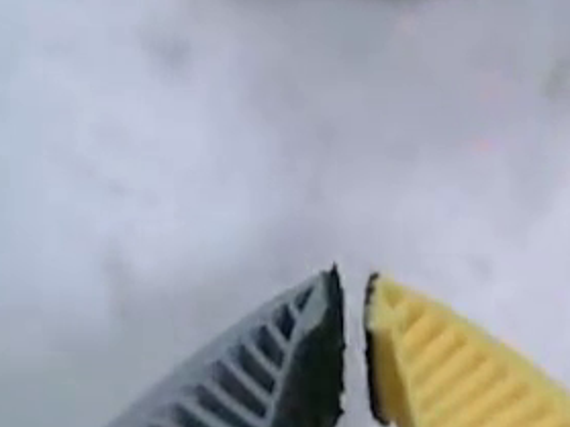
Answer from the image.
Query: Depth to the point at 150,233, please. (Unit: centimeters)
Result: approximately 15.1 centimetres
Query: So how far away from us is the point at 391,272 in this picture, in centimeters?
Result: approximately 14.4 centimetres
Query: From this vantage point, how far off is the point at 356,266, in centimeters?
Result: approximately 14.5 centimetres
